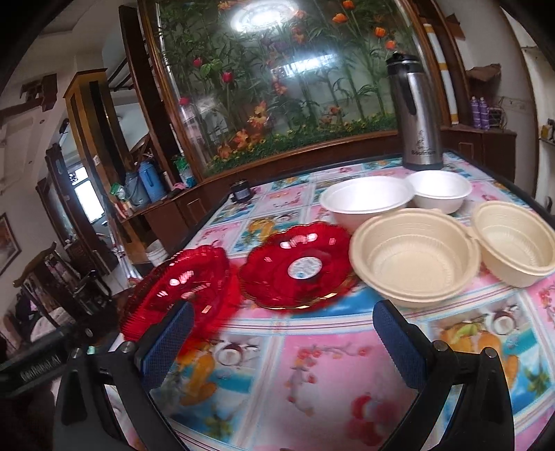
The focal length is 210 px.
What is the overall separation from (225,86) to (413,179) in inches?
53.21

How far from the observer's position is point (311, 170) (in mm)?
664

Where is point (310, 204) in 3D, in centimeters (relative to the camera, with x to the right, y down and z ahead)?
(6.1, -7.4, 46.3)

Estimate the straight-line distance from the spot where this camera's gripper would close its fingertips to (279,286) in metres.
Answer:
0.148

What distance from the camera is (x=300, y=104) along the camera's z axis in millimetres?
1147

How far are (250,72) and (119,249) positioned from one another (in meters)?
2.100

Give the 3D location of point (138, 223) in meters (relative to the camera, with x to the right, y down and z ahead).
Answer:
(-1.499, -0.151, 1.846)

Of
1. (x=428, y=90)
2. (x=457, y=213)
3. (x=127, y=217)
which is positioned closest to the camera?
(x=457, y=213)

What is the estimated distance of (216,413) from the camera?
14.3cm

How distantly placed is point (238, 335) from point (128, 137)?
16.109 ft

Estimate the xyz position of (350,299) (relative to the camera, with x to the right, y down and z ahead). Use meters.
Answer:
(0.074, 0.067, 0.221)

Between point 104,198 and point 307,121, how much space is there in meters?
2.078

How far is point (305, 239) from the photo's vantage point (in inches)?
12.31

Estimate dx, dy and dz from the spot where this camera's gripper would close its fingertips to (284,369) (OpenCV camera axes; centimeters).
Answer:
(0.1, 8.6, 4.4)

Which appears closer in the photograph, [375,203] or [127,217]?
[375,203]

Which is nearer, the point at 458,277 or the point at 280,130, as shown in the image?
the point at 458,277

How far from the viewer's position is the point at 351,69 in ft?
3.152

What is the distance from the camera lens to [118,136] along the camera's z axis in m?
1.561

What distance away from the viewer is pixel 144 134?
3.404m

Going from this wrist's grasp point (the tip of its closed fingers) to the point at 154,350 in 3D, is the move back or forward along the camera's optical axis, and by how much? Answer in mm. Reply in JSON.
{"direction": "back", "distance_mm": 66}

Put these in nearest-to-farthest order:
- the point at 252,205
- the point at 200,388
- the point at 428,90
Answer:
1. the point at 200,388
2. the point at 428,90
3. the point at 252,205

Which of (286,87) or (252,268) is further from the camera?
(286,87)

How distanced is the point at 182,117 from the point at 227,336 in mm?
1595

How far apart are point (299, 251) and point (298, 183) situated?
35.5 centimetres

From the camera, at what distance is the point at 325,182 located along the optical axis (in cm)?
55.6

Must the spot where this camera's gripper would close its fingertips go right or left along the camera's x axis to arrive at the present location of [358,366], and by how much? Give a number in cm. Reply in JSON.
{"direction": "right", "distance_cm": 6.4}

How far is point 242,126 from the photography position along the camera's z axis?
4.149 feet
